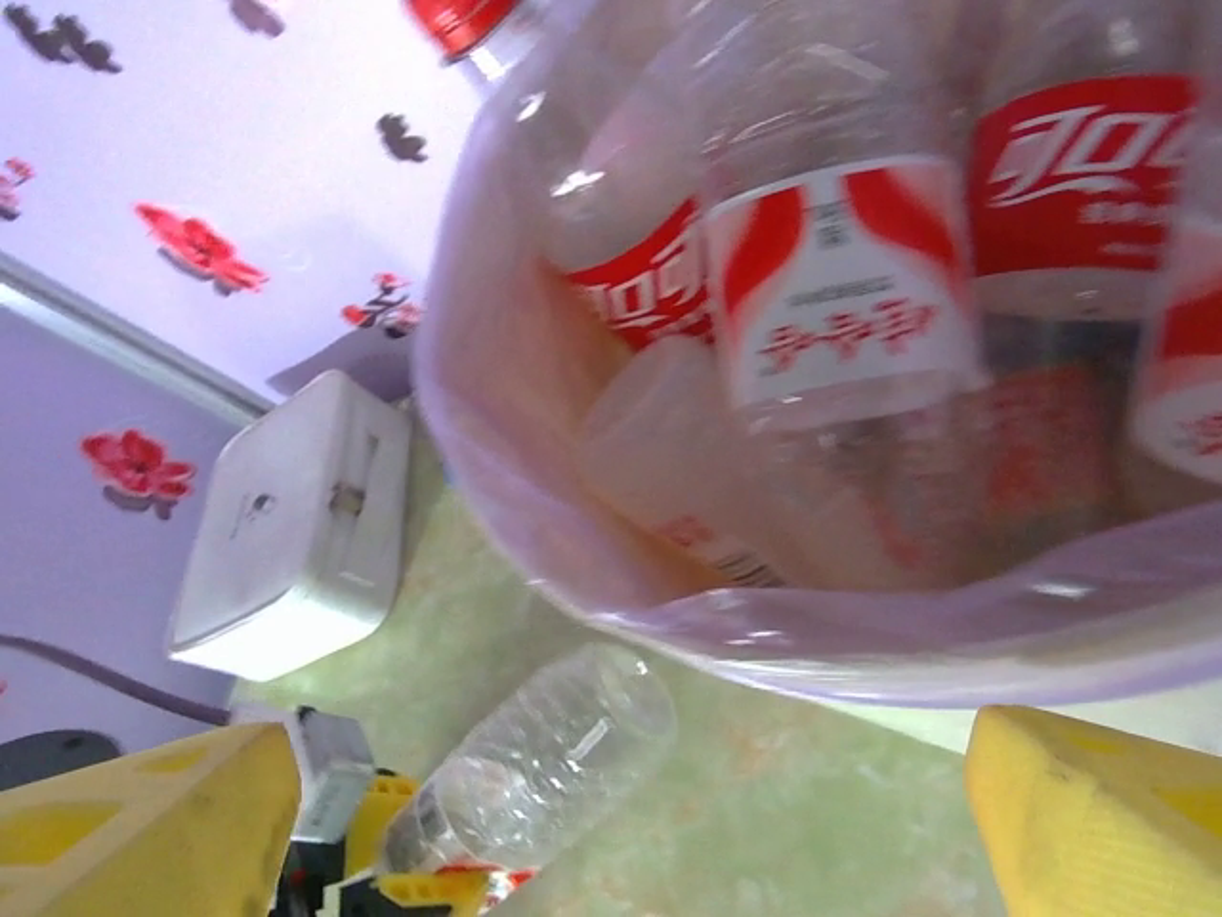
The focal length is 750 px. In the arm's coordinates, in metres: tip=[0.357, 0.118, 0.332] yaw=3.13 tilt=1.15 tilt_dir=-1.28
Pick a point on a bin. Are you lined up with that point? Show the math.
Bin: at (802, 640)
Going straight down, the gripper lands at: (1076, 909)
Gap right in the image ~ 0.018 m (measured in the arm's xy plane; from this camera angle, the point appears left of the landing spot)
Gap up in the image ~ 0.016 m
Image right, in the arm's axes = (cos(yaw), sin(yaw)) = (cos(3.13), sin(3.13)) = (-1.000, 0.012)
Image up, in the arm's axes = (-sin(yaw), cos(yaw)) = (-0.012, -1.000)
Move = gap right * image right + gap up * image up = 0.018 * (-1.000, 0.012) + 0.016 * (-0.012, -1.000) = (-0.018, -0.016) m
New position = tip + move = (0.357, 0.118) + (-0.018, -0.016) = (0.339, 0.102) m
Length of the move = sqrt((-0.018)**2 + (-0.016)**2) = 0.024 m
Lined up (within 0.02 m)? 0.024 >= 0.02, so no
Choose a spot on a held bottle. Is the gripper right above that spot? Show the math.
Held bottle: at (545, 755)
Going straight down, the gripper lands at: (1076, 909)
Gap right in the image ~ -0.186 m
Gap up in the image ~ 0.068 m
Image right, in the arm's axes = (cos(yaw), sin(yaw)) = (cos(3.13), sin(3.13)) = (-1.000, 0.012)
Image up, in the arm's axes = (-sin(yaw), cos(yaw)) = (-0.012, -1.000)
Move = gap right * image right + gap up * image up = -0.186 * (-1.000, 0.012) + 0.068 * (-0.012, -1.000) = (0.185, -0.070) m
New position = tip + move = (0.357, 0.118) + (0.185, -0.070) = (0.542, 0.048) m
Length of the move = sqrt(0.185**2 + (-0.070)**2) = 0.198 m
Lined up (within 0.02 m)? 0.198 >= 0.02, so no
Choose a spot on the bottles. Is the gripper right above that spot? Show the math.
Bottles: at (841, 287)
Going straight down, the gripper lands at: (1076, 909)
Gap right in the image ~ 0.032 m (measured in the arm's xy plane; from this camera angle, the point appears left of the landing spot)
Gap up in the image ~ 0.098 m
Image right, in the arm's axes = (cos(yaw), sin(yaw)) = (cos(3.13), sin(3.13)) = (-1.000, 0.012)
Image up, in the arm's axes = (-sin(yaw), cos(yaw)) = (-0.012, -1.000)
Move = gap right * image right + gap up * image up = 0.032 * (-1.000, 0.012) + 0.098 * (-0.012, -1.000) = (-0.033, -0.098) m
New position = tip + move = (0.357, 0.118) + (-0.033, -0.098) = (0.324, 0.020) m
Length of the move = sqrt((-0.033)**2 + (-0.098)**2) = 0.103 m
Lined up (within 0.02 m)? 0.103 >= 0.02, so no
